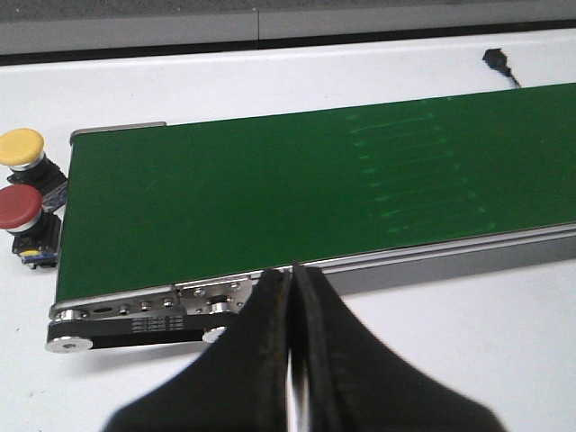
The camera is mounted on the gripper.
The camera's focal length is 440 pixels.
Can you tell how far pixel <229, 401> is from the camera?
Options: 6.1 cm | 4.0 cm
6.1 cm
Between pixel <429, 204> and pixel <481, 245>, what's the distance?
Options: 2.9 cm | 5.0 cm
5.0 cm
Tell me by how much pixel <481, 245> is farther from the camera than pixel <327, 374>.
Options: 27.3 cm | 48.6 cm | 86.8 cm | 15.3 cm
27.3 cm
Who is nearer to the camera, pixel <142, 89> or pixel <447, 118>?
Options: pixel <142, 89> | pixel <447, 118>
pixel <447, 118>
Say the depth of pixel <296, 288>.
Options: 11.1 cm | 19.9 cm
11.1 cm
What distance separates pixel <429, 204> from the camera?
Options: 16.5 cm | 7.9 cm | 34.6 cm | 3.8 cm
34.6 cm
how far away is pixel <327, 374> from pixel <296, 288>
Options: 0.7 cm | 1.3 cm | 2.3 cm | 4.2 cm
4.2 cm
